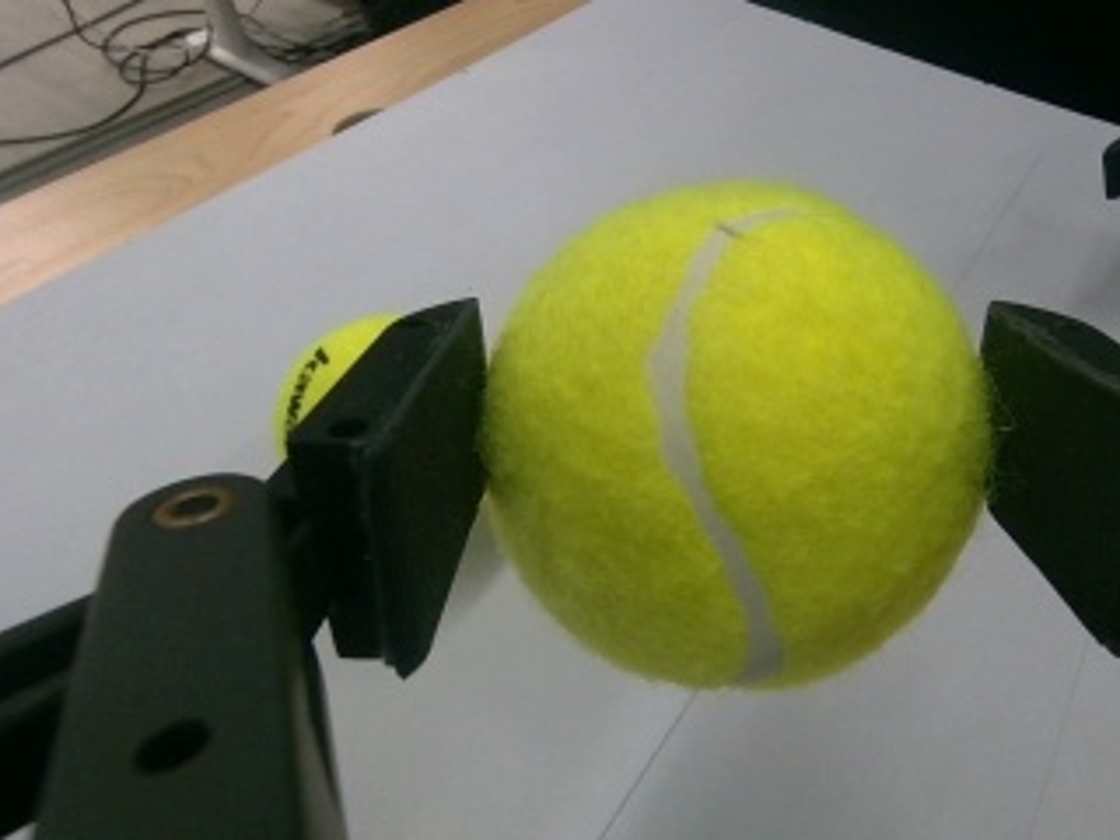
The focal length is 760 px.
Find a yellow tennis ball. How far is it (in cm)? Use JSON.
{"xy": [736, 435], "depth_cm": 8.5}
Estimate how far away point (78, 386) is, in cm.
26.6
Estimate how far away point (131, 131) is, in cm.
152.3
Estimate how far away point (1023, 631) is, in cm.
23.1
